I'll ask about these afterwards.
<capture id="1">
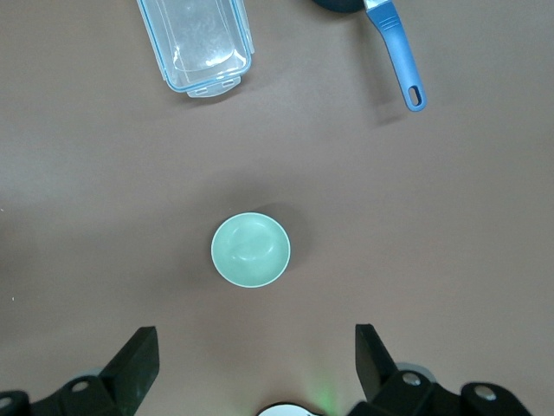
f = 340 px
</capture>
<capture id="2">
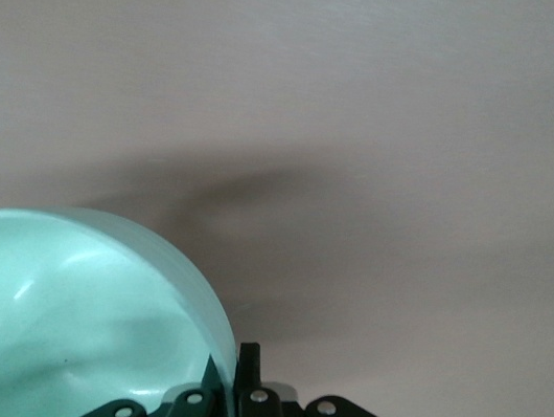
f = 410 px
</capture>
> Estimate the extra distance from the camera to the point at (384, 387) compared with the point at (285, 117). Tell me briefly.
Roughly 1.5 in farther from the camera.
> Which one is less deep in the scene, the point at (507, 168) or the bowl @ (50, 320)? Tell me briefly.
Going with the bowl @ (50, 320).
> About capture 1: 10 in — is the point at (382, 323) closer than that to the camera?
No
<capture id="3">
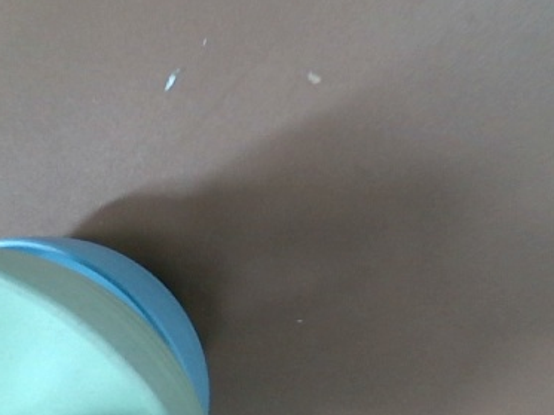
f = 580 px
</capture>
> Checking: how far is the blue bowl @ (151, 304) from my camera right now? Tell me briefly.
That's 8.1 in.
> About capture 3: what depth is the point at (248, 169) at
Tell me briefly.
Looks like 9.2 in.
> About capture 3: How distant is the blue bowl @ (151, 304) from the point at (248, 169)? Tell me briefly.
The distance is about 2.6 in.
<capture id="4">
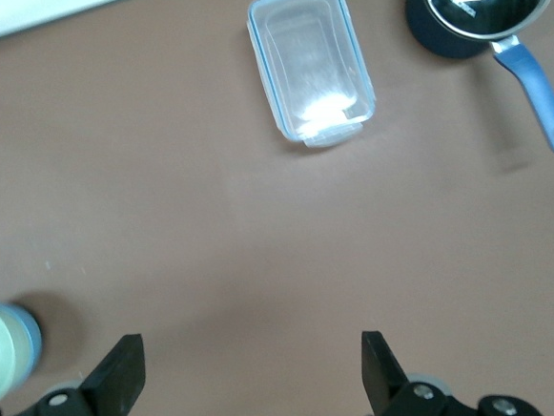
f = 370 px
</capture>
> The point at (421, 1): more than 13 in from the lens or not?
Yes
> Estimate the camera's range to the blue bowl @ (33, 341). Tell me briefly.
21.3 in.
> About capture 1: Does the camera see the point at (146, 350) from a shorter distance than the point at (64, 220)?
Yes
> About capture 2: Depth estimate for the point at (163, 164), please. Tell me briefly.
Around 7.8 in.
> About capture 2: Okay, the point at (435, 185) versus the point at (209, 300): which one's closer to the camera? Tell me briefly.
The point at (209, 300) sits closer.
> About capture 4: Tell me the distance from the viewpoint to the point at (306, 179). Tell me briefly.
Approximately 22.6 in.
